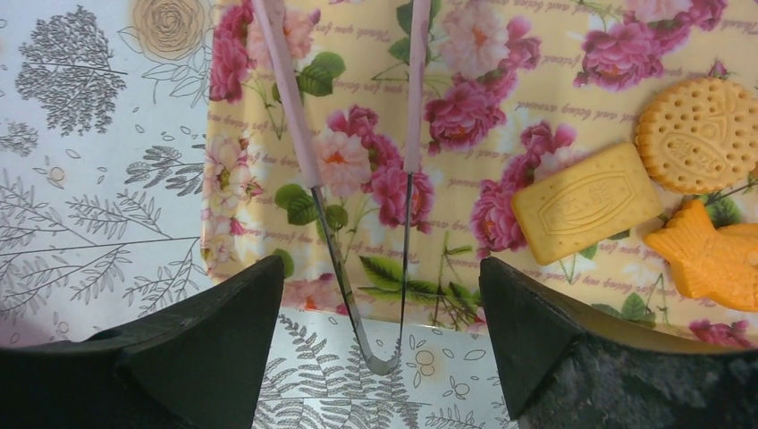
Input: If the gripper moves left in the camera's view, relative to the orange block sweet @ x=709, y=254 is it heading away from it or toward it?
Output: Away from it.
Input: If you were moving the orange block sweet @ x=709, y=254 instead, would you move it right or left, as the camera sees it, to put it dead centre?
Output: Left.
